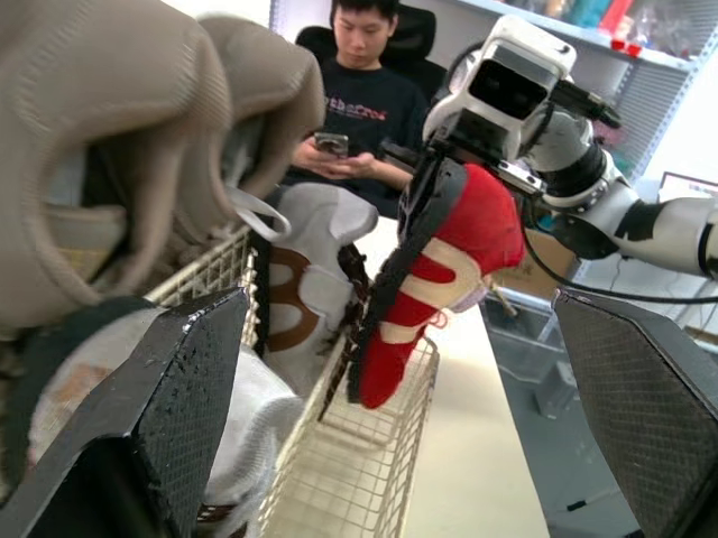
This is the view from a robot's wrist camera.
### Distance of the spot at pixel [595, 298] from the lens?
89 millimeters

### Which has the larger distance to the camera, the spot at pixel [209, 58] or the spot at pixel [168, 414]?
the spot at pixel [209, 58]

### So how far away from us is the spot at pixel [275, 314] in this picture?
257 millimeters

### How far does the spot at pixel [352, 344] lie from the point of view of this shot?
261 millimeters

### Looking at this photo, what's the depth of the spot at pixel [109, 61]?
114 millimeters

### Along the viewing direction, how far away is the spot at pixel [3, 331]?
133 millimeters

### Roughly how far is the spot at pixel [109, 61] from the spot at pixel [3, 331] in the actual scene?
87 millimeters

